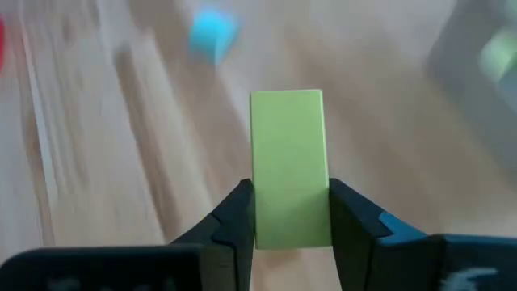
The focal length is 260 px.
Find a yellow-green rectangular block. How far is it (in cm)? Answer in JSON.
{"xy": [287, 124], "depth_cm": 10.7}
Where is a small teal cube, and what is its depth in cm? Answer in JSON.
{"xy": [214, 28], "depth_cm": 21.4}
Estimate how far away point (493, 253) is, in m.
0.035
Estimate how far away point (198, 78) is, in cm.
22.3
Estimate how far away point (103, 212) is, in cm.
20.6
